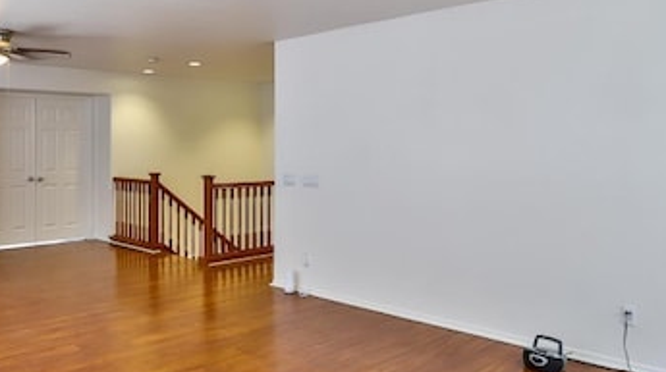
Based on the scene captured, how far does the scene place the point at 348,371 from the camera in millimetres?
3988

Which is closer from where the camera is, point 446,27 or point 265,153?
point 446,27

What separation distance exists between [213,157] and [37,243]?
286 cm

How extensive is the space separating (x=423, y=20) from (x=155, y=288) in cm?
347

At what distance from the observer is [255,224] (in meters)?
8.05

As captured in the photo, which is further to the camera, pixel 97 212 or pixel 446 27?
pixel 97 212

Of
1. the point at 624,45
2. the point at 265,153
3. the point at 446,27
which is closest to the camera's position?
the point at 624,45

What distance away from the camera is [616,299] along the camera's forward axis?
4206 mm

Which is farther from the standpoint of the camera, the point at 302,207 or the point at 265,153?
the point at 265,153

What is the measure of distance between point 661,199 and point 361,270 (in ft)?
7.77

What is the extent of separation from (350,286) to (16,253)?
4541 millimetres

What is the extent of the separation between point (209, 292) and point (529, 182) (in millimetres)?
3051

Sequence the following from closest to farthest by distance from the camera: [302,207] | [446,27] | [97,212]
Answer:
1. [446,27]
2. [302,207]
3. [97,212]

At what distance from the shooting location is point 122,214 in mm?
8532

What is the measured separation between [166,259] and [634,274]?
5.11 metres

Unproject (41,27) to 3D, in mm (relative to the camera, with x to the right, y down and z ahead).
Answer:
(-2466, -1337, 5058)

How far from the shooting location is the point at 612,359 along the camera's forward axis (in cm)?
423

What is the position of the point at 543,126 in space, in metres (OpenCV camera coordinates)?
(1.39, -0.41, 4.44)

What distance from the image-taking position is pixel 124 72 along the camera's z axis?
8.31 metres

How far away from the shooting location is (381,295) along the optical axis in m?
5.42

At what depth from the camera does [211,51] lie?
21.6 feet

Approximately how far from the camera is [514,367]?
13.7 feet

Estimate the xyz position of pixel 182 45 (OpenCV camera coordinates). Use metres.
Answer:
(-1.51, -1.41, 6.15)
